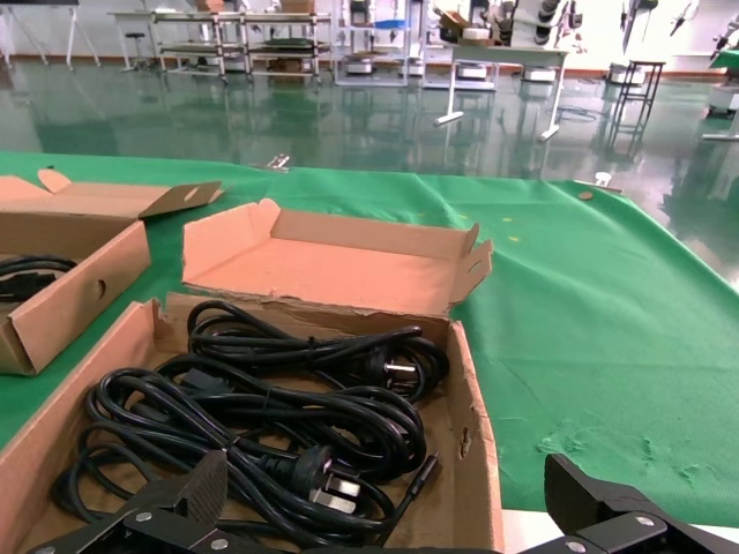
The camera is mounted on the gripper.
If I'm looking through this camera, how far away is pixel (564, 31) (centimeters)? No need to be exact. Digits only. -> 260
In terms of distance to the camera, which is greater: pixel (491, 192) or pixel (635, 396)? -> pixel (491, 192)
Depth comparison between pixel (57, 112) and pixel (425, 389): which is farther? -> pixel (57, 112)
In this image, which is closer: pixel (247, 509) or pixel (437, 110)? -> pixel (247, 509)
